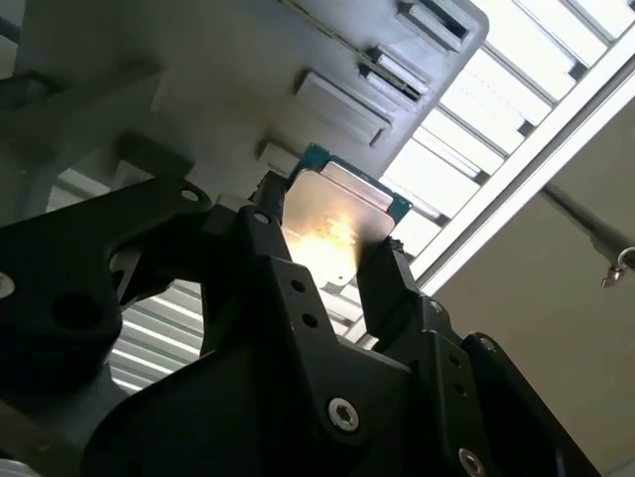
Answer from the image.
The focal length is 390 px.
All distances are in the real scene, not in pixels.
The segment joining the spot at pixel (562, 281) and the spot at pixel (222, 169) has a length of 142.4 cm.
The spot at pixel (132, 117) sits 20.4 cm from the camera.
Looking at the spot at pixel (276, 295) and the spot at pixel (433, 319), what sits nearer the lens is the spot at pixel (276, 295).
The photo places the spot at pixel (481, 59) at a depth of 22.7 cm.
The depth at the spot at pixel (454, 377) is 8.5 cm.
